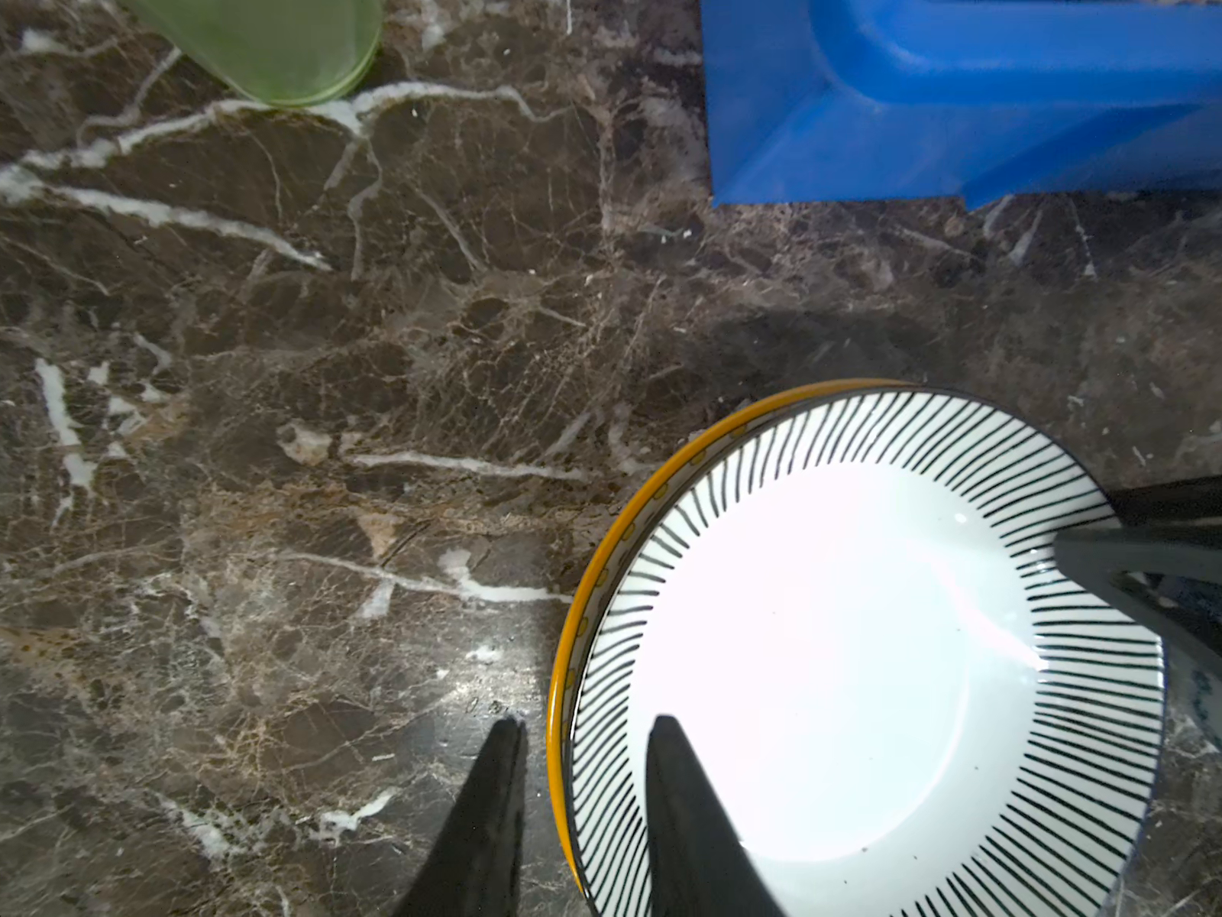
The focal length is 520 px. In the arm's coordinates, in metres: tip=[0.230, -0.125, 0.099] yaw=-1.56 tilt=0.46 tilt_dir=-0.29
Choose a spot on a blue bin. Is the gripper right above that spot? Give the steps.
Blue bin: at (978, 100)
Where the gripper would land: (539, 600)
Error right in the picture ≈ 0.083 m
Error up in the picture ≈ 0.118 m
Picture right, in the arm's axes = (cos(yaw), sin(yaw)) = (cos(-1.56), sin(-1.56)) = (0.011, -1.000)
Picture up, in the arm's axes = (-sin(yaw), cos(yaw)) = (1.000, 0.011)
Move = error right × picture right + error up × picture up = 0.083 × (0.011, -1.000) + 0.118 × (1.000, 0.011) = (0.119, -0.082) m
Goal = tip + move = (0.230, -0.125) + (0.119, -0.082) = (0.349, -0.207) m
Distance to move = √(0.119² + (-0.082)²) = 0.145 m
Lined up (within 0.02 m)? 0.145 ≥ 0.02, so no
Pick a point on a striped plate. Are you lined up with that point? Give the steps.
Striped plate: at (825, 597)
Where the gripper would land: (539, 600)
Error right in the picture ≈ 0.102 m
Error up in the picture ≈ 0.002 m
Picture right, in the arm's axes = (cos(yaw), sin(yaw)) = (cos(-1.56), sin(-1.56)) = (0.011, -1.000)
Picture up, in the arm's axes = (-sin(yaw), cos(yaw)) = (1.000, 0.011)
Move = error right × picture right + error up × picture up = 0.102 × (0.011, -1.000) + 0.002 × (1.000, 0.011) = (0.003, -0.102) m
Goal = tip + move = (0.230, -0.125) + (0.003, -0.102) = (0.233, -0.227) m
Distance to move = √(0.003² + (-0.102)²) = 0.102 m
Lined up (within 0.02 m)? 0.102 ≥ 0.02, so no
